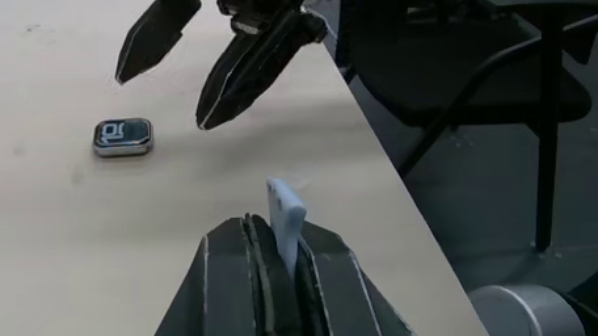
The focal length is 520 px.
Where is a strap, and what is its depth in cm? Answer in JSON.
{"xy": [285, 217], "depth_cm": 7.5}
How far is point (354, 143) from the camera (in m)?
0.340
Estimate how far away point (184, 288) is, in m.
0.073
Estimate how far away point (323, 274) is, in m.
0.071
